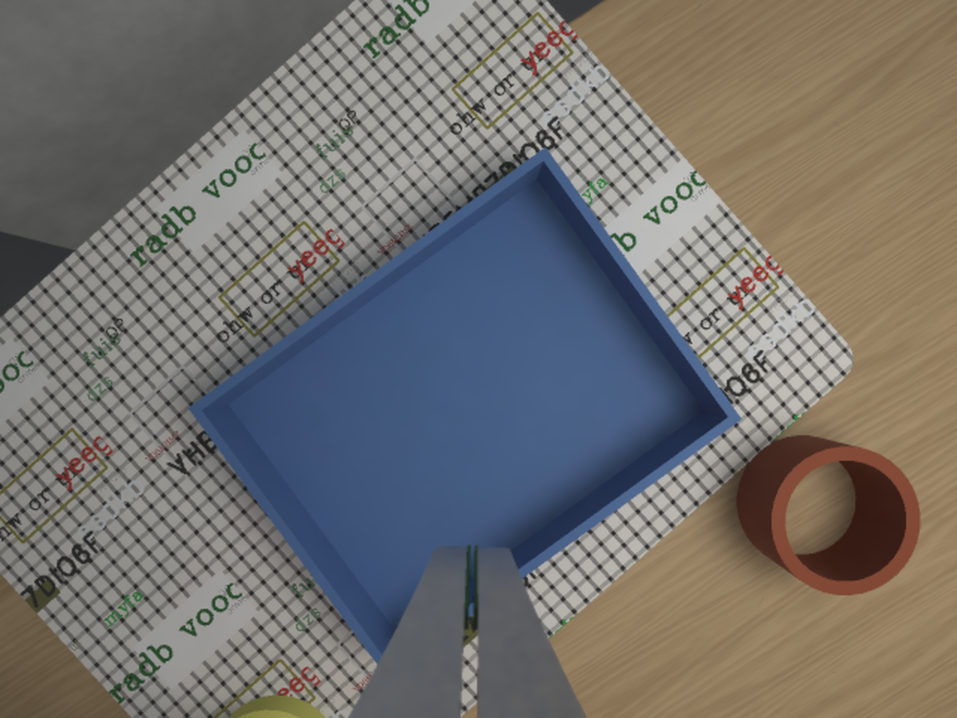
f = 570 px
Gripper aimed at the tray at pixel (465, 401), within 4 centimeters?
Yes.
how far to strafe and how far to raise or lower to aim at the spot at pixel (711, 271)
Right 16.5 centimeters, up 7.1 centimeters.
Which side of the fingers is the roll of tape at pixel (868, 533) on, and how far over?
Right 26.5 centimeters.
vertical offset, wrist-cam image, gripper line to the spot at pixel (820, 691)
Down 22.7 centimeters.
